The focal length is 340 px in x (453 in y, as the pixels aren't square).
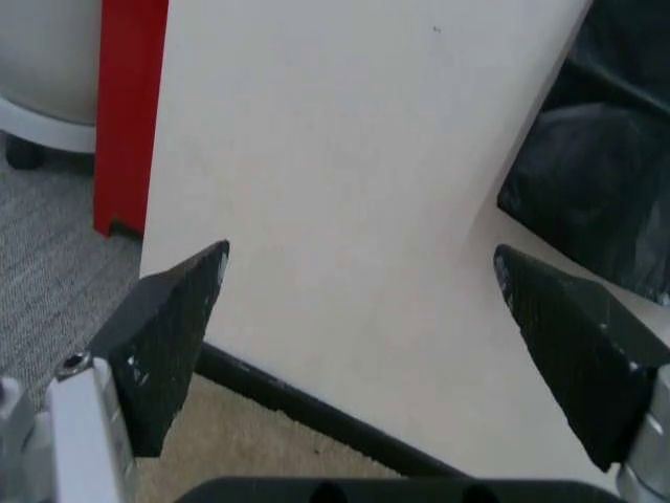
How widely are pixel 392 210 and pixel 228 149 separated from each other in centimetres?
21.4

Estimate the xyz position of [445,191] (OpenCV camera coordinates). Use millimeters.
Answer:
(135, -59, 413)

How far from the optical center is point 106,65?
541 millimetres

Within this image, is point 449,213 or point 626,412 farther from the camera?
point 449,213

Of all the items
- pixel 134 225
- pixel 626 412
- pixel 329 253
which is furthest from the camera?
pixel 134 225

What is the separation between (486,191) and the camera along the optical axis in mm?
408

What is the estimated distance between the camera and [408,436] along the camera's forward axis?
58.3 cm

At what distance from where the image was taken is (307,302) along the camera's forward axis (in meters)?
0.50

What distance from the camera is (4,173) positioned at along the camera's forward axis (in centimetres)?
66.1

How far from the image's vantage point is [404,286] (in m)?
0.47

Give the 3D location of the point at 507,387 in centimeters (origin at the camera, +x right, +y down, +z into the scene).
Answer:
(26.4, 15.1, 51.6)

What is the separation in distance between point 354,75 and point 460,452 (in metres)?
0.50

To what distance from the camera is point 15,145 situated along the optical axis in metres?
0.68

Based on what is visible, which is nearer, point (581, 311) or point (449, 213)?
point (581, 311)

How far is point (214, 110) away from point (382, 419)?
1.454ft

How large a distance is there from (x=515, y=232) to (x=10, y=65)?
2.853 feet

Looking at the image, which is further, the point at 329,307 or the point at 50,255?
the point at 50,255

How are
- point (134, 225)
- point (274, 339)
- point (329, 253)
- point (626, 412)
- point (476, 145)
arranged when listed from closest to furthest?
point (626, 412), point (476, 145), point (329, 253), point (274, 339), point (134, 225)

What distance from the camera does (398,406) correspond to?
1.834 ft

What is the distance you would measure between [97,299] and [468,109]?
24.54 inches

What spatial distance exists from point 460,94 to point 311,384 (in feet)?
1.28

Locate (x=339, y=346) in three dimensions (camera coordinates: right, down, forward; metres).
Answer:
(0.008, 0.106, 0.525)

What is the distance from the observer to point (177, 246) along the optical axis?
1.596 feet
